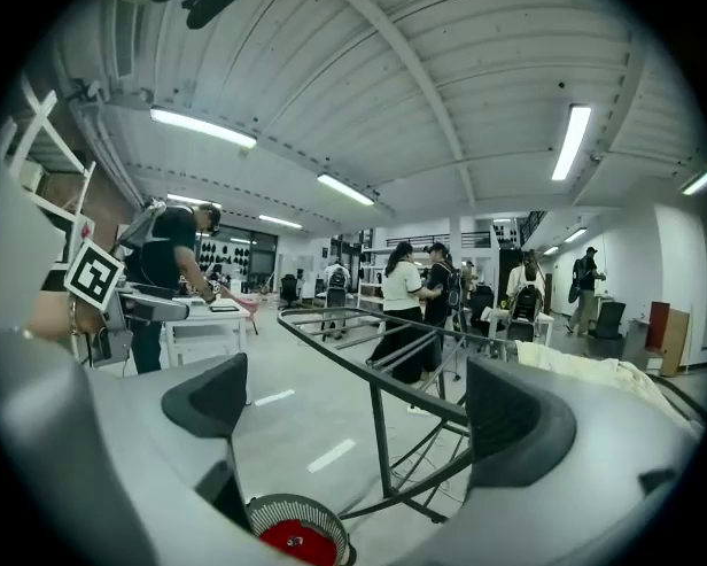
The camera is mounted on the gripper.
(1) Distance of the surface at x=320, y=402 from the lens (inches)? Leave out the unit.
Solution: 53.0
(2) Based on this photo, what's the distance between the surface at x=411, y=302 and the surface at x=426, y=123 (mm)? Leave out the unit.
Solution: 2082
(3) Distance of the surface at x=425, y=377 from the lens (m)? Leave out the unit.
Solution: 1.814
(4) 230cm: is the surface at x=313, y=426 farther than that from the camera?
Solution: No.
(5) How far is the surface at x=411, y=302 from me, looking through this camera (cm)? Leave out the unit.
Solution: 170.7
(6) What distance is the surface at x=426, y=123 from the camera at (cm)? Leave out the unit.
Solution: 149.5
